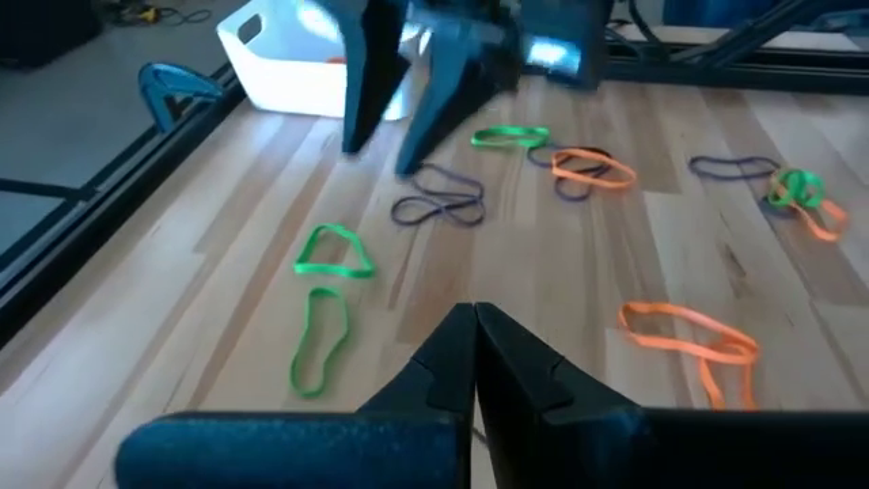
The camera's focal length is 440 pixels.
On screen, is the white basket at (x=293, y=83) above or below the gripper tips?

above

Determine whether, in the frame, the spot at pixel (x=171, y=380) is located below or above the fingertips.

below

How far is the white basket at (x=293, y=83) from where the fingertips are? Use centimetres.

39.5 centimeters

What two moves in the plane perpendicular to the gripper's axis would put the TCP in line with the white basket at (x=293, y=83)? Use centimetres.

left by 15.2 centimeters; up by 6.1 centimeters

